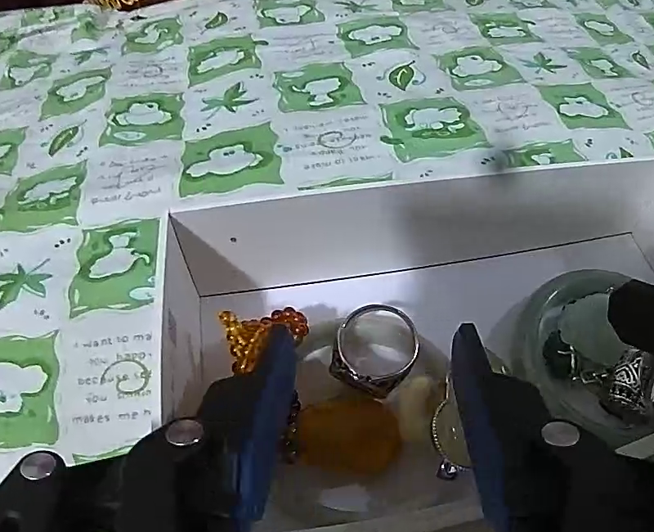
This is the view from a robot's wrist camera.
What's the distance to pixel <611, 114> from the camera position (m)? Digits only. 0.237
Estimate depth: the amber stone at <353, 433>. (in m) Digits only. 0.137
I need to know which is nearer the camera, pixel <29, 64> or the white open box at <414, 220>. white open box at <414, 220>
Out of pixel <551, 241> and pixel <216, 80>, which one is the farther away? pixel <216, 80>
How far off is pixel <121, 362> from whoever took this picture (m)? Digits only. 0.160
